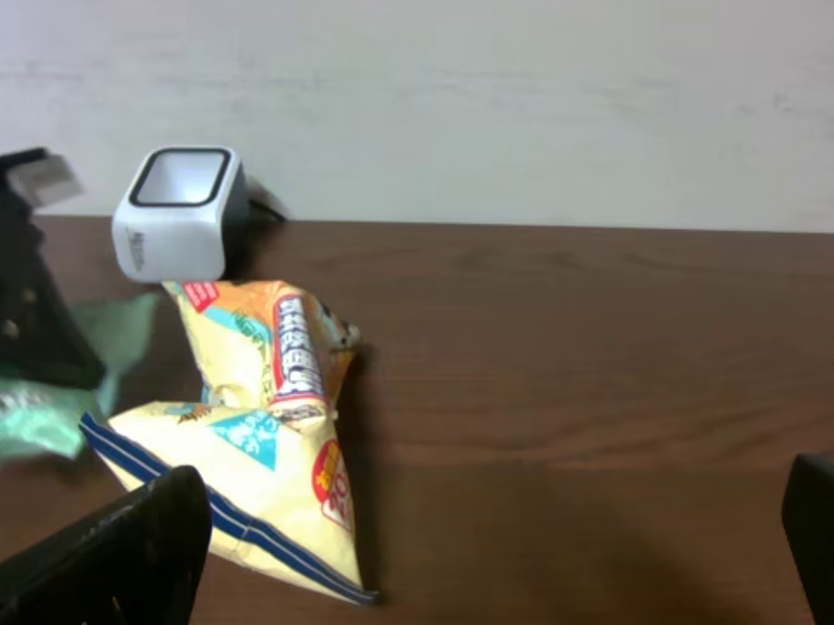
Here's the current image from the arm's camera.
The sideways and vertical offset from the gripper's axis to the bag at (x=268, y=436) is 90 mm left and 71 mm down.
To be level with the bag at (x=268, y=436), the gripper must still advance 114 mm.
